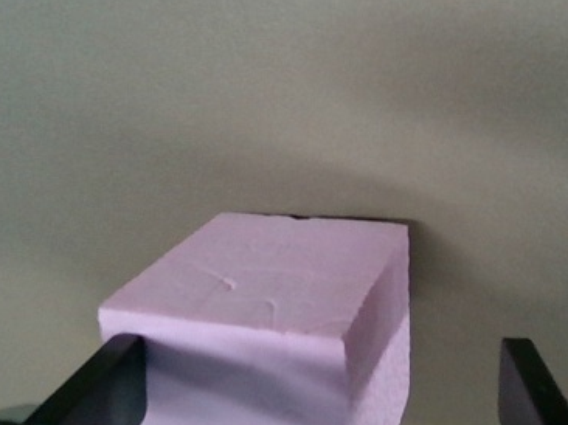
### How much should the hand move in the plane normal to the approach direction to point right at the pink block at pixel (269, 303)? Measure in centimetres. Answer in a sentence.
Shift it 1.2 cm left and 2.5 cm up.

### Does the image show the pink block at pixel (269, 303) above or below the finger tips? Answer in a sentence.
The pink block at pixel (269, 303) appears above the finger tips in the image.

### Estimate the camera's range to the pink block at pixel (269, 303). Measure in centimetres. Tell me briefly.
Somewhere near 14.4 cm.

